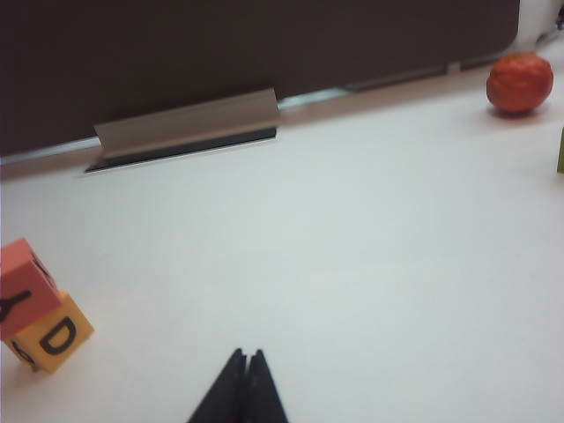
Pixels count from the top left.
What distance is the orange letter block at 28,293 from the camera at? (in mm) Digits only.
323
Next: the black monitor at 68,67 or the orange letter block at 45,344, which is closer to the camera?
orange letter block
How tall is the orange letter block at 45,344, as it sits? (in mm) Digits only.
46
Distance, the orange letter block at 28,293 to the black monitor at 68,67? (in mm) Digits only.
587
